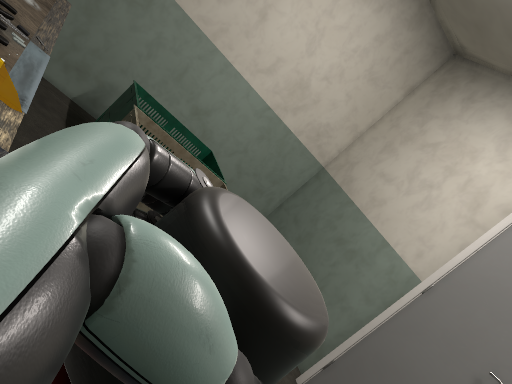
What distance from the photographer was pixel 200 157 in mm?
3467

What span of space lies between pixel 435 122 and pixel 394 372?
2.064 meters

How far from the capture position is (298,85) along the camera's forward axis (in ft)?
12.036

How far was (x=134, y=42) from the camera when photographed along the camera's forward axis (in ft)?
10.289

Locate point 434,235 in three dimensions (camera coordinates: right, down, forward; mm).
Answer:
(1234, 301, 3005)

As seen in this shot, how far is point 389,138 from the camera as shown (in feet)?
12.595

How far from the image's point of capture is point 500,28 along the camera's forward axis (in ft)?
9.916

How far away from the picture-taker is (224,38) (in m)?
3.299

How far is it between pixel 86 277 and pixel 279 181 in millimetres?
4055

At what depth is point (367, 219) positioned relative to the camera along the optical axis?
3.462 m

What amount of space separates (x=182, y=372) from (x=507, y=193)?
3.214 metres

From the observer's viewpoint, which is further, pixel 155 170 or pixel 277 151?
pixel 277 151

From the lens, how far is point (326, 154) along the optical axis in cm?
411.5

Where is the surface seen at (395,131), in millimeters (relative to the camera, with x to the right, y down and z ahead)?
(1233, -535, 3842)

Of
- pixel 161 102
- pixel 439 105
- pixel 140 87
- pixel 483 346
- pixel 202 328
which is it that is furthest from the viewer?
pixel 439 105

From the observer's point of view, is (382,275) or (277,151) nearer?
(382,275)

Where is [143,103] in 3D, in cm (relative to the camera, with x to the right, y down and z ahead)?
(-80.6, -63.4, 311.6)

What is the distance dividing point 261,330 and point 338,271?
3335mm

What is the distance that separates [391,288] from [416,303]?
297 millimetres

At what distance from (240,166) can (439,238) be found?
177.3 cm

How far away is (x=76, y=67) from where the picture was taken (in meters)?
3.116

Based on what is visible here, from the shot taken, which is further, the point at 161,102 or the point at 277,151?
the point at 277,151

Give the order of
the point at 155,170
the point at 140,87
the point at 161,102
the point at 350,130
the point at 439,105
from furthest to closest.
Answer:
the point at 350,130 > the point at 439,105 > the point at 161,102 > the point at 140,87 > the point at 155,170
